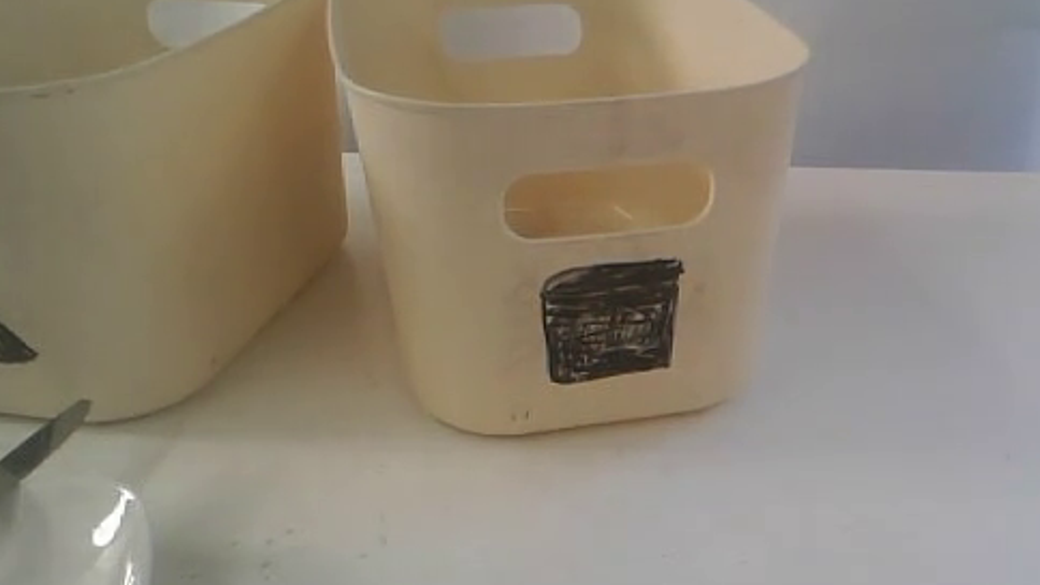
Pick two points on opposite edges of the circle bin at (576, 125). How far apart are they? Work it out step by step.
Physical size ≈ 15.4 cm
Edge pixels: (372, 198), (778, 198)
Size in pixels = 778 − 372 = 406 px
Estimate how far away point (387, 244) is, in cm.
41.5
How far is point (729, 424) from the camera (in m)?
0.463
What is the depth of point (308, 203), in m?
0.544
